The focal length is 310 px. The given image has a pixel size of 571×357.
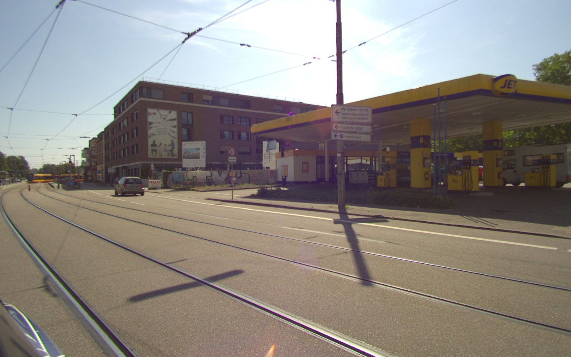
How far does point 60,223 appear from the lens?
34.2ft

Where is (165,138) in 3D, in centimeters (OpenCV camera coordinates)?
(-2118, -681, 5478)

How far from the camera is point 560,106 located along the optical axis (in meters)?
18.0

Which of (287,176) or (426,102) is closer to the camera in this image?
(426,102)

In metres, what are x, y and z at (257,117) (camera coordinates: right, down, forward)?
(-5.83, -12.37, 64.71)

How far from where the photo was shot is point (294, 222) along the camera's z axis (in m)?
9.95

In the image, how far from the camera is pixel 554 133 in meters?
46.5

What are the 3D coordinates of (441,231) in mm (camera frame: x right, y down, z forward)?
(4091, 1365, 8284)

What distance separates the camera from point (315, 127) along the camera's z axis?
2367 cm

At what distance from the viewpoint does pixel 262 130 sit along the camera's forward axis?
25601mm

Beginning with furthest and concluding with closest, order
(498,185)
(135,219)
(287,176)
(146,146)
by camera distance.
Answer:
(146,146) → (287,176) → (498,185) → (135,219)

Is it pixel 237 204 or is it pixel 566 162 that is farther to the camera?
pixel 566 162

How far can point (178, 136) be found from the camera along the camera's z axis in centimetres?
5594

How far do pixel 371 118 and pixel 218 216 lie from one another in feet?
25.9

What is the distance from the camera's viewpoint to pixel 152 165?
46066 mm

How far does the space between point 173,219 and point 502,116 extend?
21511 millimetres

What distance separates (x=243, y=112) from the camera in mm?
63084

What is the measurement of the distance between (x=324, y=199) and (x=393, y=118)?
24.7 feet

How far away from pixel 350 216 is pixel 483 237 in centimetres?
482

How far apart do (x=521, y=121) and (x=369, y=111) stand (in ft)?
54.6

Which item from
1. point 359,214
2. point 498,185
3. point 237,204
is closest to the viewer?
point 359,214

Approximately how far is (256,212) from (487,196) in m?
11.8

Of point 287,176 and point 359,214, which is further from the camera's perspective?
point 287,176
